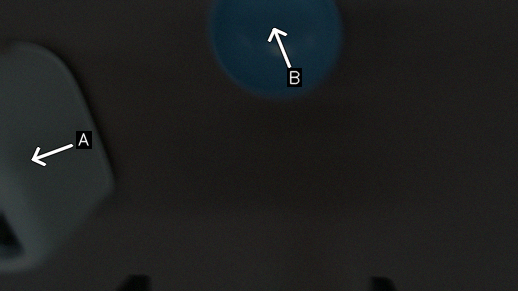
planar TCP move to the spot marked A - Left: 0.26 metres, up: 0.03 metres.
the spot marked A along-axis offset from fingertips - 0.23 metres.
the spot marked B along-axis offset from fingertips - 0.27 metres.
